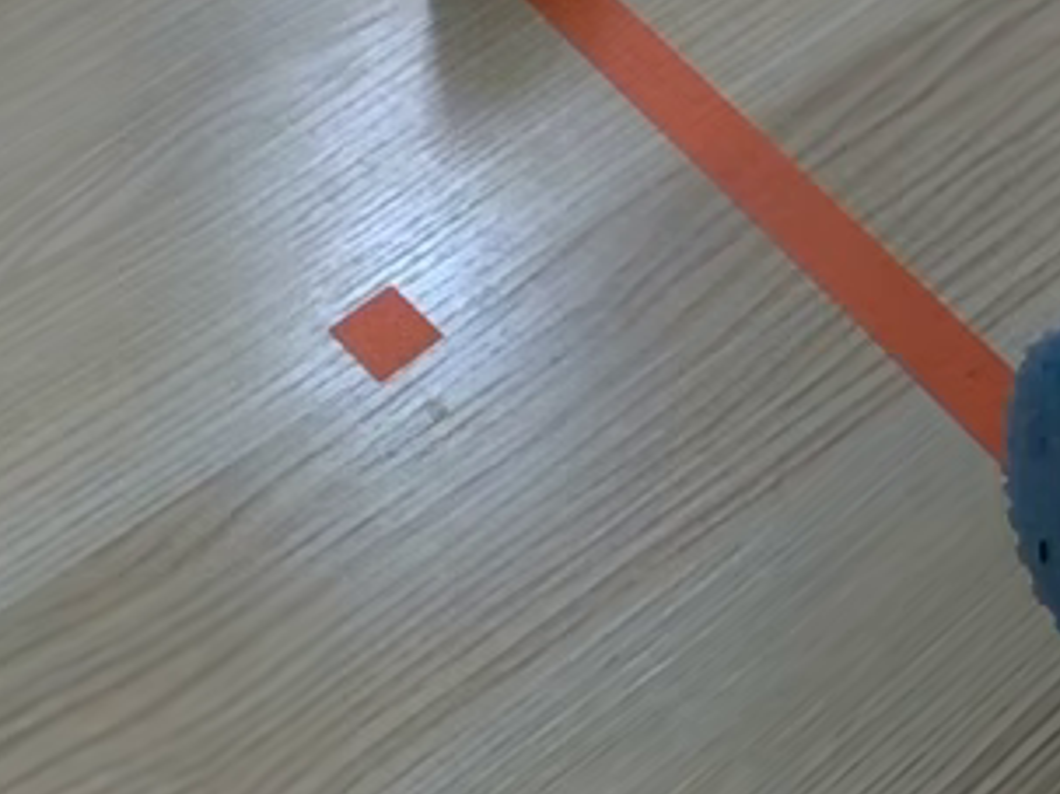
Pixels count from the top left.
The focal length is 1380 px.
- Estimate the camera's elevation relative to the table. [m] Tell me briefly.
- The camera is at 0.304 metres.
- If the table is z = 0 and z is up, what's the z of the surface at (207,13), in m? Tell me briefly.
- It's 0.000 metres up.
